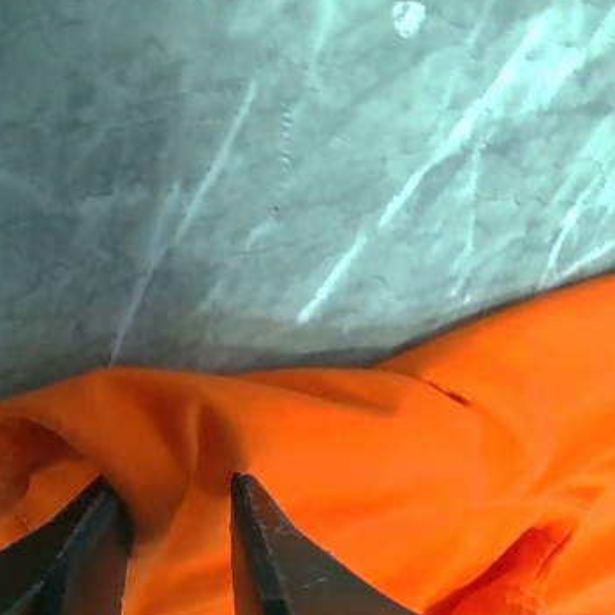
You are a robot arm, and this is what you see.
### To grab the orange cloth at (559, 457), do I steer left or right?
right

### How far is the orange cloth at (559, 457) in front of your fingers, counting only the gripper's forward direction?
60 millimeters

